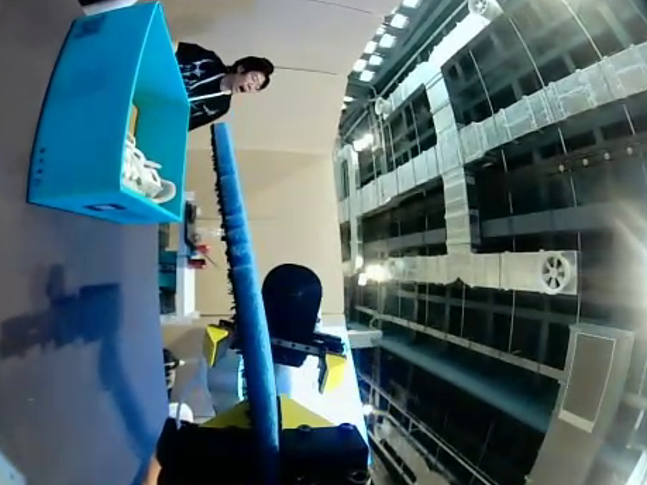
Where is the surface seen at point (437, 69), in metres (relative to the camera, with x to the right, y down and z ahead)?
(2.289, -3.316, 4.716)

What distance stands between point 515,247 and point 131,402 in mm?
4905

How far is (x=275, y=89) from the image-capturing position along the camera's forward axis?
2246mm

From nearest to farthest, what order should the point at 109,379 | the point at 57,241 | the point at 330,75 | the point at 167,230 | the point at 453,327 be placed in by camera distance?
the point at 57,241
the point at 109,379
the point at 167,230
the point at 330,75
the point at 453,327

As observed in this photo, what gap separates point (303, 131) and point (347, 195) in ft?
15.800

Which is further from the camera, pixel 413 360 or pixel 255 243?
pixel 413 360

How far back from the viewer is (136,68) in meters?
0.262

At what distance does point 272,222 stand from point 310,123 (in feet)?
3.194

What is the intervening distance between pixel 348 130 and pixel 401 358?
553.8 cm

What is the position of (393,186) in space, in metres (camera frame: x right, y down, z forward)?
(1.516, -1.198, 6.184)

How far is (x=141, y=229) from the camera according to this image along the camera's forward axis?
0.691 meters

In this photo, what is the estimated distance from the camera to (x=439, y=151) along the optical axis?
4990 mm

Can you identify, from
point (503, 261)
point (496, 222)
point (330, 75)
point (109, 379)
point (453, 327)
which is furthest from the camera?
point (453, 327)

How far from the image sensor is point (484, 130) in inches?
157.33

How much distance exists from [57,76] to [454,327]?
18.749 feet

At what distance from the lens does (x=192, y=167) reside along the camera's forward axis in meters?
2.370

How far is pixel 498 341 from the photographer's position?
4.037 m

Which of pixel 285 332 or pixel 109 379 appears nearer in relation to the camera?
pixel 285 332

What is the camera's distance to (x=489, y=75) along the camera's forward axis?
149.77 inches

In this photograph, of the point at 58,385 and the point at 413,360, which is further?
the point at 413,360

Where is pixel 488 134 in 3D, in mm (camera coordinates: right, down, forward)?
(2617, -1732, 3940)

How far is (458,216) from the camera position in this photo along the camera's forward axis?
4.695 m

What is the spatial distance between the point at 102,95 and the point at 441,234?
18.051ft
